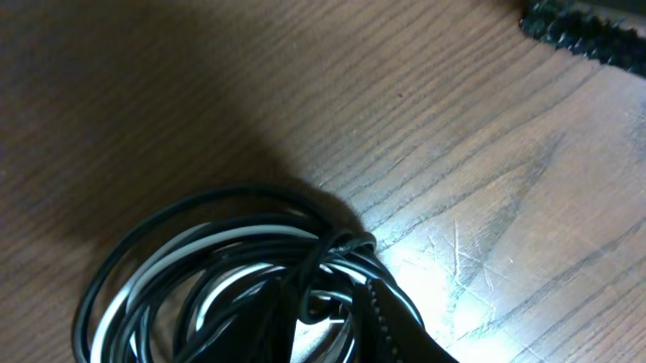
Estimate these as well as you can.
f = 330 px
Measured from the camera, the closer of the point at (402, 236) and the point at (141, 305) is the point at (141, 305).
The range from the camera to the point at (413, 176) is 14 centimetres.
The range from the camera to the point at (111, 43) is 12 centimetres.
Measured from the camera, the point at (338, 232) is 13 centimetres away.
